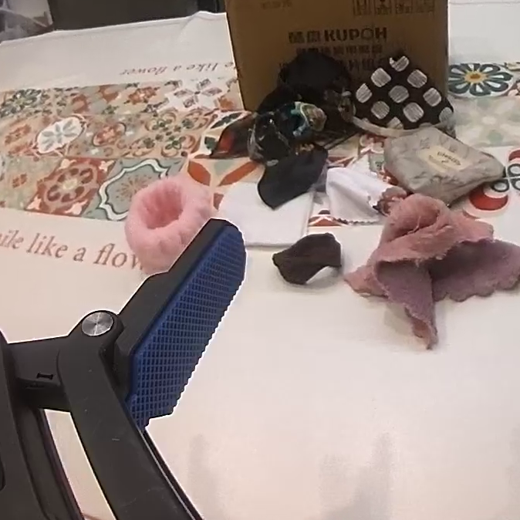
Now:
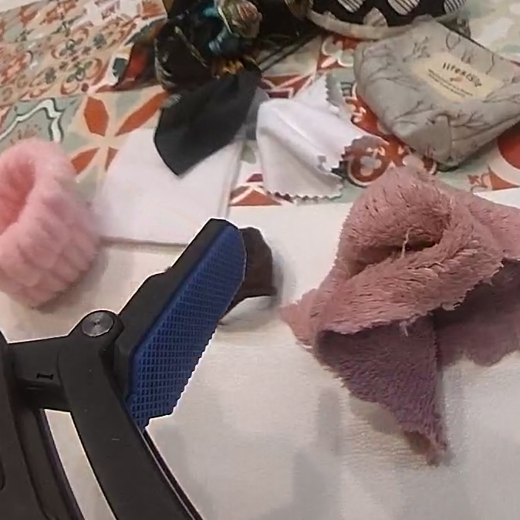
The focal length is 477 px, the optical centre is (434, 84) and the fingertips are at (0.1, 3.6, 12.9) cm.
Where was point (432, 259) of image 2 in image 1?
[430, 229]
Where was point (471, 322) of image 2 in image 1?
[450, 277]
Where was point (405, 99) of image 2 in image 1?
[415, 170]
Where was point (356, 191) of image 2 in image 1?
[386, 219]
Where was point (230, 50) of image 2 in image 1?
[306, 137]
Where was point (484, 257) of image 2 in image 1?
[456, 231]
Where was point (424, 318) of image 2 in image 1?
[426, 262]
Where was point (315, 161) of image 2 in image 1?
[364, 199]
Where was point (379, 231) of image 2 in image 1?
[406, 218]
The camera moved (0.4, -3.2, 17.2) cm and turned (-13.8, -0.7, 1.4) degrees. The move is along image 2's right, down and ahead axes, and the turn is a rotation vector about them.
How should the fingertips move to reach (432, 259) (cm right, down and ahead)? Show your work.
In image 1: (430, 229)
Lens distortion: small
Corrected for the turn = (430, 229) rotated by (13.8, 0.7, -1.4) degrees = (438, 110)
Parallax in y = 110 - 259 = -149 px
Pixels from centre = 110 - 84 = 26 px
Depth = (focal length * move down - pixels from centre * move ahead) / parallax = (477 * (-3.2) - 26 * 17.2) / (-149) = (-1526.4 - 447.2) / (-149) = -1973.6 / (-149) = 13.2 cm
Right of the camera: about 0.0 cm
Down from the camera: about 5.1 cm
Offset = (right, down, depth) - fingertips = (0.0, 5.1, 13.2) - (0.1, 3.6, 12.9) = (-0.1, 1.5, 0.3) cm
Between the fingers? maybe
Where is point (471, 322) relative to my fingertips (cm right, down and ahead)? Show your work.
In image 1: (450, 277)
Lens distortion: large, but it has little effect on this depth
Corrected for the turn = (450, 277) rotated by (13.8, 0.7, -1.4) degrees = (458, 153)
Parallax in y = 153 - 322 = -169 px
Pixels from centre = 153 - 84 = 69 px
Depth = (focal length * move down - pixels from centre * move ahead) / parallax = (477 * (-3.2) - 69 * 17.2) / (-169) = (-1526.4 - 1186.8) / (-169) = -2713.2 / (-169) = 16.1 cm
Right of the camera: about 1.4 cm
Down from the camera: about 8.8 cm
Offset = (right, down, depth) - fingertips = (1.4, 8.8, 16.1) - (0.1, 3.6, 12.9) = (1.3, 5.2, 3.2) cm
Between the fingers? no
